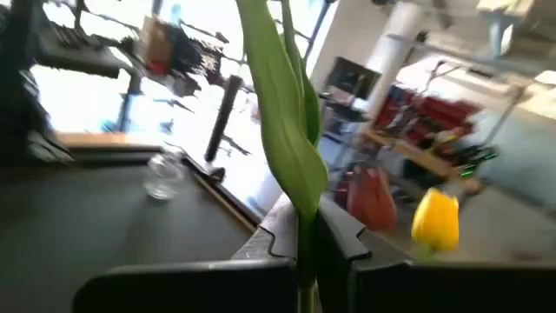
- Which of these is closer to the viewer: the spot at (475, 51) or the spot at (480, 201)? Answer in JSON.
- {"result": "spot at (480, 201)"}
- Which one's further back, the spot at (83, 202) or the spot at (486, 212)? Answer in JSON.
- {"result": "spot at (486, 212)"}
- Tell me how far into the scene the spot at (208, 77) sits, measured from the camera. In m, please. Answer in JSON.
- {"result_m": 2.56}
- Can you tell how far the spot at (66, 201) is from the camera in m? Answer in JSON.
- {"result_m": 0.51}
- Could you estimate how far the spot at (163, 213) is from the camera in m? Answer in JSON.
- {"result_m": 0.59}
